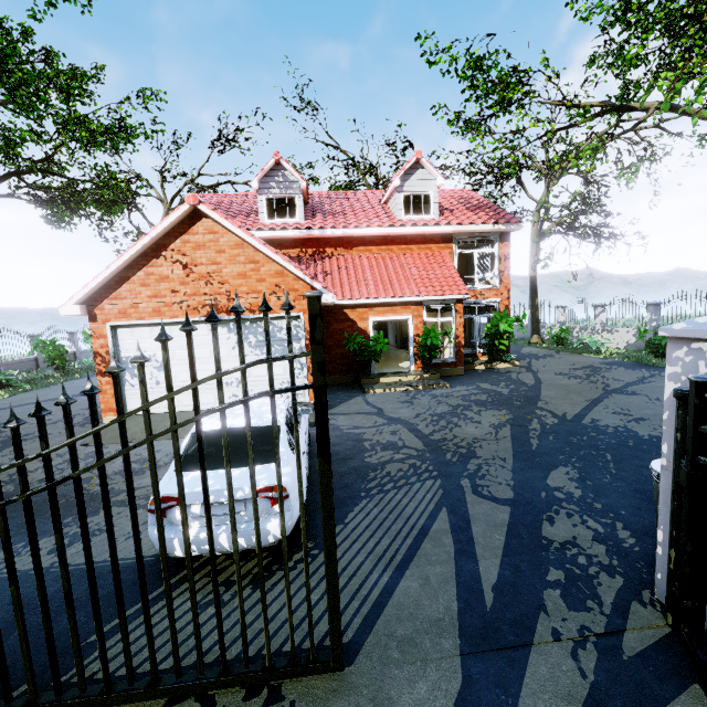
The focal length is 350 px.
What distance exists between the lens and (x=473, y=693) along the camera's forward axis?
8.51ft

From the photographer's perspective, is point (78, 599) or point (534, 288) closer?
point (78, 599)

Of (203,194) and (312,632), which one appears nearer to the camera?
(312,632)

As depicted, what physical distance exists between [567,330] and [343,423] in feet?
55.0

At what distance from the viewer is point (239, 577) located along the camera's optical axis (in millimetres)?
2602

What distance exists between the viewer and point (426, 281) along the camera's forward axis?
14.4 meters

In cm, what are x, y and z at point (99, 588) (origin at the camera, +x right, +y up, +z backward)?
(-274, -254, -382)

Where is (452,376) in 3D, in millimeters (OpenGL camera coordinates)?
(4084, -935, -14602)

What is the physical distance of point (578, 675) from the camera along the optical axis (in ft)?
8.80

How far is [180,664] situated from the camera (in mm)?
2660

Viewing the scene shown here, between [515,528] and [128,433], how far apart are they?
8792 millimetres

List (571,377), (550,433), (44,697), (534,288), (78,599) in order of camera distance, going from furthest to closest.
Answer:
(534,288) > (571,377) > (550,433) > (78,599) > (44,697)

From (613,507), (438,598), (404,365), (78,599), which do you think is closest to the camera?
(438,598)

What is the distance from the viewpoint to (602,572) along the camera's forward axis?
3666mm

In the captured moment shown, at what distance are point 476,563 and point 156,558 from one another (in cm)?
375

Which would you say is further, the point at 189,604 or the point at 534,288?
the point at 534,288

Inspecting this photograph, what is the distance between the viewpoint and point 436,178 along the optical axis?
1564 centimetres

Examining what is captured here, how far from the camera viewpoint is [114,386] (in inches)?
93.0

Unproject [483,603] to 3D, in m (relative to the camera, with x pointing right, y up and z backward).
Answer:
(1.23, -2.38, -3.36)

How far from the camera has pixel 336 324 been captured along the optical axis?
45.5 ft

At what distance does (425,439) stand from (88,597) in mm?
5939

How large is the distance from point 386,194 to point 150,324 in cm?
1224

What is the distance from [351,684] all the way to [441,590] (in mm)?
1243
